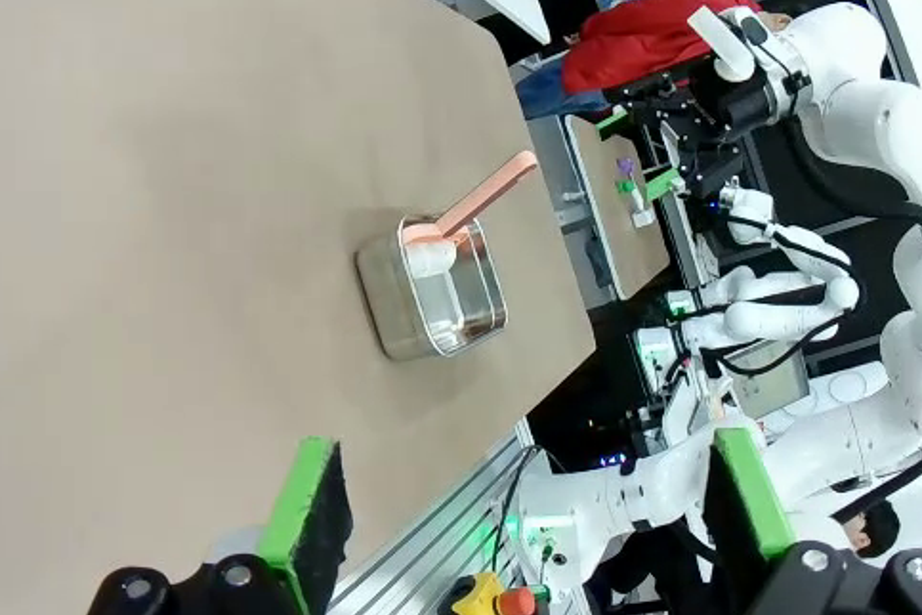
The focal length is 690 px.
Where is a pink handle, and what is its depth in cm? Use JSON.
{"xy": [522, 165], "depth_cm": 62.1}
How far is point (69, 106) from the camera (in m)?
0.35
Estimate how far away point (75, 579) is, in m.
0.27
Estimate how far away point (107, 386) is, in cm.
32.7
